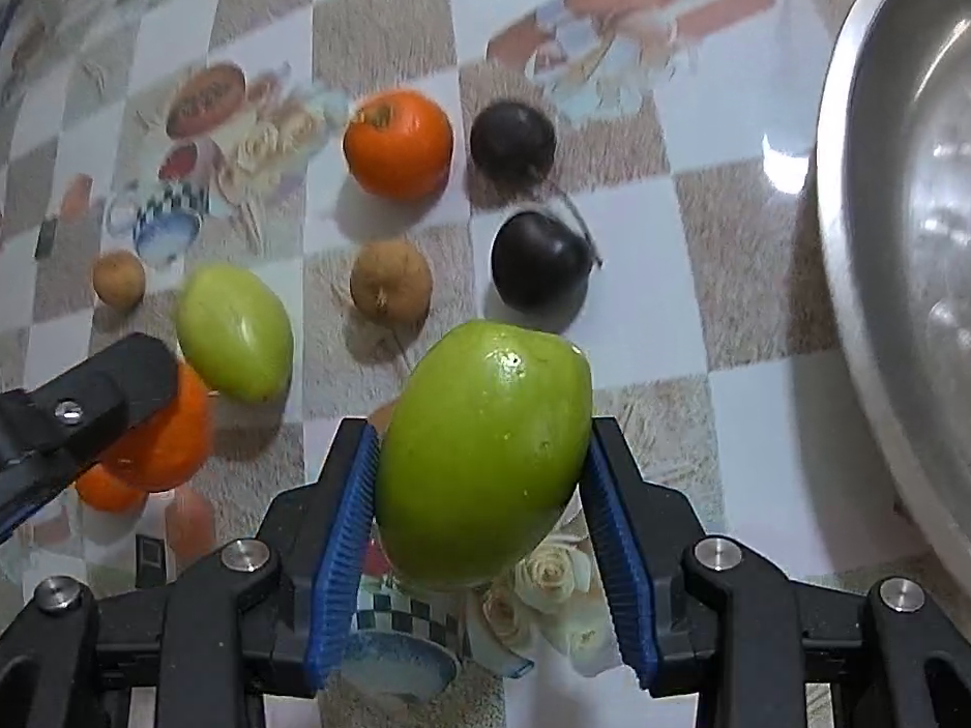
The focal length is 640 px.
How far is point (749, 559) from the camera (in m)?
0.073
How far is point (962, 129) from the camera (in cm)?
14.9
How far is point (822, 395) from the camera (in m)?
0.149
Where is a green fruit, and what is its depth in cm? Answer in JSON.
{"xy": [481, 468], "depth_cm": 9.9}
